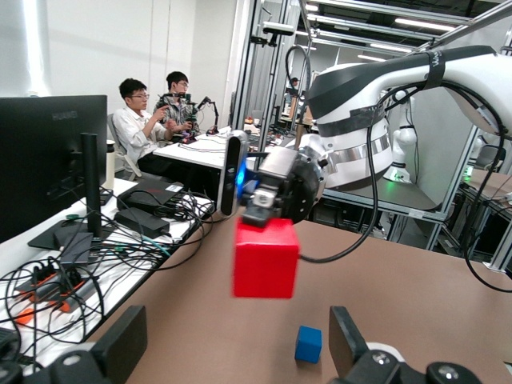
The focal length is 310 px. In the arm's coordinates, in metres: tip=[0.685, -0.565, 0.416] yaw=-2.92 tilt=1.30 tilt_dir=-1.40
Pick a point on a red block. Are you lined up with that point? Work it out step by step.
Red block: pixel (266, 251)
Where the gripper would land, going straight down: below the picture
Offset right in the picture ≈ 0.028 m
Offset up in the picture ≈ 0.165 m
Picture right, in the arm's axes = (cos(yaw), sin(yaw)) = (cos(-2.92), sin(-2.92)) = (-0.976, -0.220)
Picture up, in the arm's axes = (-sin(yaw), cos(yaw)) = (0.220, -0.976)
Move = offset right × picture right + offset up × picture up = 0.028 × (-0.976, -0.220) + 0.165 × (0.220, -0.976) = (0.009, -0.167) m
Goal = tip + move = (0.685, -0.565) + (0.009, -0.167) = (0.694, -0.732) m
Length of the move = √(0.009² + (-0.167)²) = 0.167 m
Lined up (within 0.02 m)? 0.167 ≥ 0.02, so no
